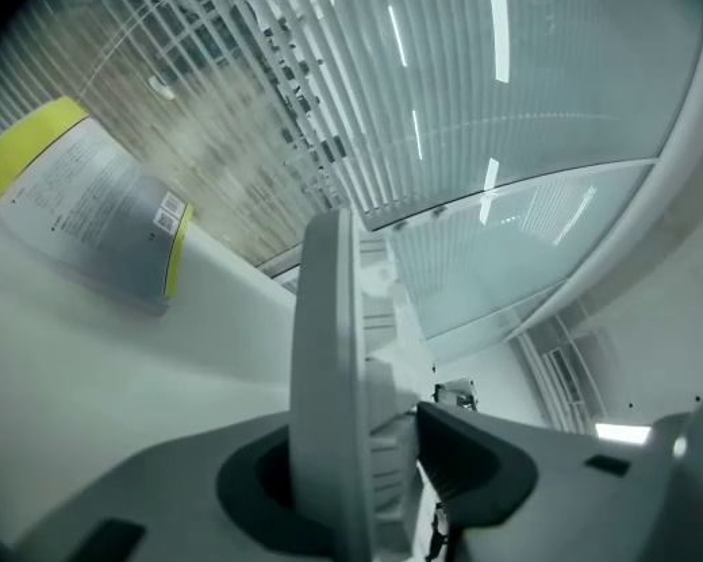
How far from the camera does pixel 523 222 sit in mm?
409

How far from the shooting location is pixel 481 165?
0.980 ft

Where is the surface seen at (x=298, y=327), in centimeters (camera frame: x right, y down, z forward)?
(-1.6, 1.4, 5.9)

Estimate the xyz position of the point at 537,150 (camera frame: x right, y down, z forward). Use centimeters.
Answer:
(34.8, -27.2, 27.0)

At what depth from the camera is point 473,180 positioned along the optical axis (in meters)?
0.321

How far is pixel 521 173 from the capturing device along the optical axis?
1.020 feet

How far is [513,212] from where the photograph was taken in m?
0.383

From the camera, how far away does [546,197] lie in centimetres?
35.4

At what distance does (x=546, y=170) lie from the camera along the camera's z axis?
0.302 meters

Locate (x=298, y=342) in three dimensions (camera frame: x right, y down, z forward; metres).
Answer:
(-0.016, 0.017, 0.056)

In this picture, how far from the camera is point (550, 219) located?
1.344 ft

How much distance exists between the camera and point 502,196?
0.349 m
